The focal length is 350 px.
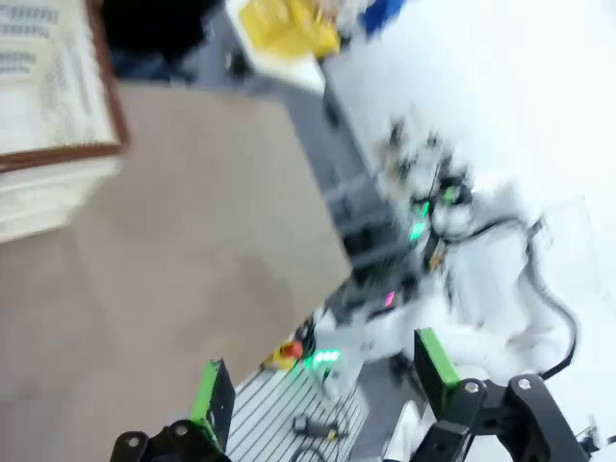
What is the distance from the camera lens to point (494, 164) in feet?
10.176

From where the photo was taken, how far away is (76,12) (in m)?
0.257

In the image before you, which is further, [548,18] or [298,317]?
[548,18]

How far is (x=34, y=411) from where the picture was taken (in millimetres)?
283

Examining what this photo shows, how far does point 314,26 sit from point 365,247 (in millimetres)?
1817

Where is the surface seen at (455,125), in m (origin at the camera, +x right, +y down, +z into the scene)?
(1.551, -1.141, 3.171)

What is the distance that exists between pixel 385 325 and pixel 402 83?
3.112 m

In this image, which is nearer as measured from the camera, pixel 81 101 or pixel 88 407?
pixel 81 101

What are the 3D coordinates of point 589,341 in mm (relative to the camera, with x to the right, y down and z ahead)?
(2720, 972, 2394)

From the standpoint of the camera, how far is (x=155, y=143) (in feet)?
1.950

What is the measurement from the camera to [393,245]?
7.170ft

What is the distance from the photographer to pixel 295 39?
93.6 centimetres

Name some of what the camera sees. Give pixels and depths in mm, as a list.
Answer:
- basket (53, 107): 231 mm

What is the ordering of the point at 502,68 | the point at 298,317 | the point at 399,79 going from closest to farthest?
the point at 298,317 → the point at 502,68 → the point at 399,79

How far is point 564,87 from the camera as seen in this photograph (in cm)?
247.3

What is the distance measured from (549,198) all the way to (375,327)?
3.116 meters

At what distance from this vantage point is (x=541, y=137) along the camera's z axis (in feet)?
9.093

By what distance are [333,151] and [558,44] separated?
2598 millimetres
